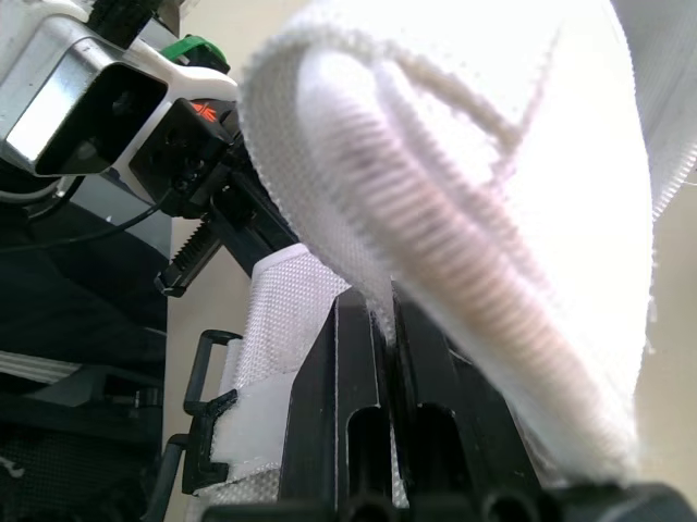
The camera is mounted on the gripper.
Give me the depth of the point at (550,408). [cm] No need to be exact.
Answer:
7
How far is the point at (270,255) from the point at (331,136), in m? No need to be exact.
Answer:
0.09
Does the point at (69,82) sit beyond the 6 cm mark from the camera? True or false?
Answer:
true
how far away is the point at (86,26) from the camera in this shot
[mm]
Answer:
114
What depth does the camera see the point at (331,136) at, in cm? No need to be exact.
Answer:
7
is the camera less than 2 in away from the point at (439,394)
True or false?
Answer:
false
